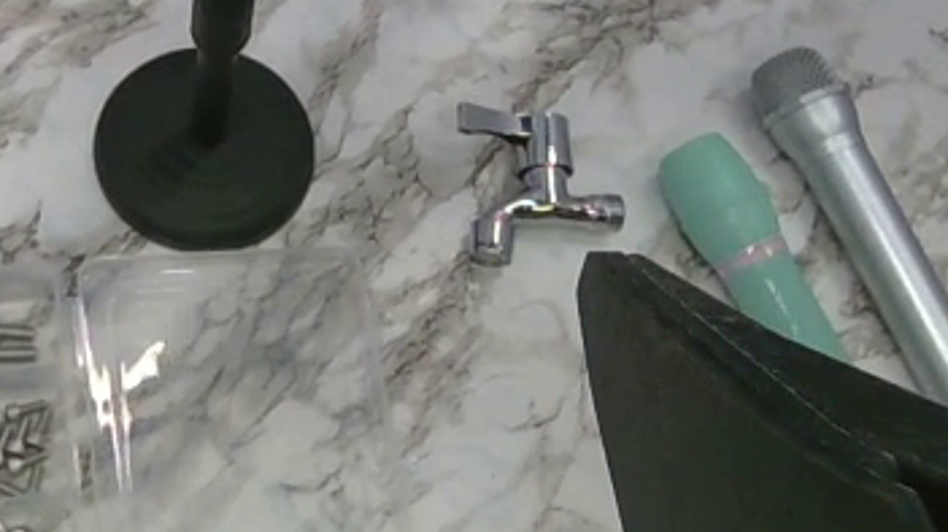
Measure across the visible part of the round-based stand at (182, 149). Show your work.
True size ≈ 10.8 cm
Endpoints: (95, 149), (311, 149)
Size in pixels = 311 - 95 = 216 px
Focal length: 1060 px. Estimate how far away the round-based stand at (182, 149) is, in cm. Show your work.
Distance = focal length · true size / size in pixels = 1060 · 10.8 / 216 = 53.0 cm
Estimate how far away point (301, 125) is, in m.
0.546
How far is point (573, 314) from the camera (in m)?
0.530
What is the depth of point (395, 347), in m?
0.507
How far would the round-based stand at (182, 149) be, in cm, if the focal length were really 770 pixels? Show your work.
Distance = focal length · true size / size in pixels = 770 · 10.8 / 216 = 38.5 cm
